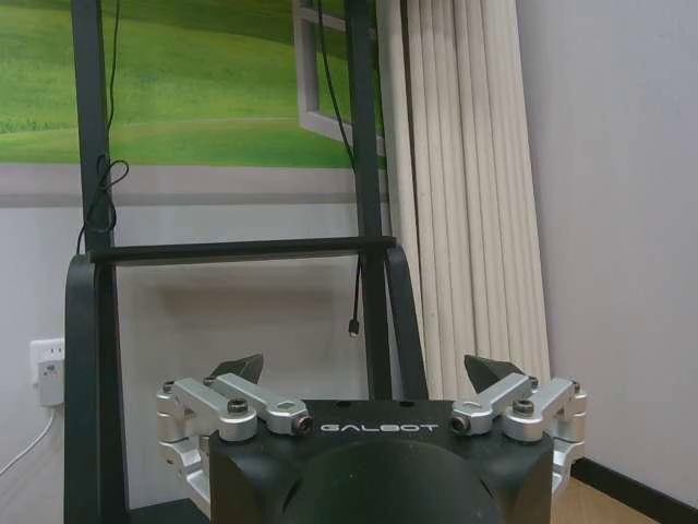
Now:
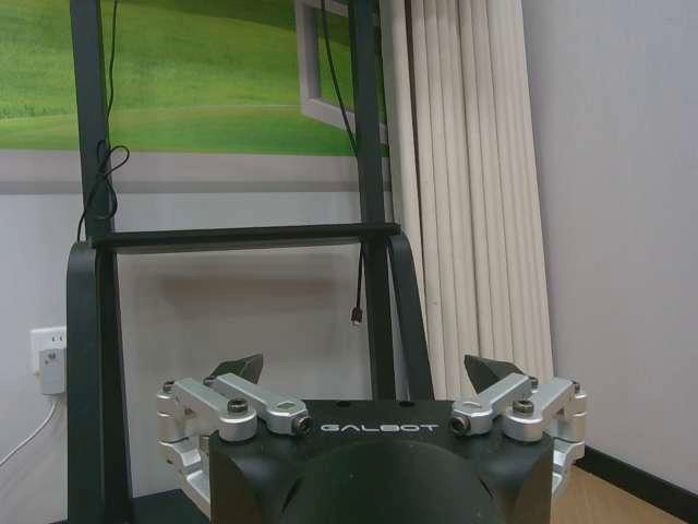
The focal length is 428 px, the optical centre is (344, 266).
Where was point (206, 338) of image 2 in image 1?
[204, 350]
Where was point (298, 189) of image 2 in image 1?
[296, 201]
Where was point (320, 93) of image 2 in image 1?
[318, 106]
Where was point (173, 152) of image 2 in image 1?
[173, 165]
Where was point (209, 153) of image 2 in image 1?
[209, 166]
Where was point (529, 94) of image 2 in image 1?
[525, 107]
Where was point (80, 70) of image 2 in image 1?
[81, 86]
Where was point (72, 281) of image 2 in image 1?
[71, 293]
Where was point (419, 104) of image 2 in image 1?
[416, 117]
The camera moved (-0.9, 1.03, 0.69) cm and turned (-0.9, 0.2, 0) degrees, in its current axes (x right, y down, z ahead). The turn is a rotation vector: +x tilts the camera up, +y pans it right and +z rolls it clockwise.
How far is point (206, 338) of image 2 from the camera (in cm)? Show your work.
Same point in image 1: (204, 350)
Lens distortion: small
Without the rotation = (204, 350) rotated by (0.9, -0.2, 0) degrees = (203, 343)
Parallax in y = 343 − 338 = 5 px, too small to triangulate
Depth by eye ≈ 91.6 cm
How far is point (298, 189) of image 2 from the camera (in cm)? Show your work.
Same point in image 1: (296, 201)
Lens distortion: small
Without the rotation = (296, 201) rotated by (0.9, -0.2, 0) degrees = (294, 194)
Parallax in y = 194 − 189 = 5 px, too small to triangulate
Depth by eye ≈ 98.8 cm
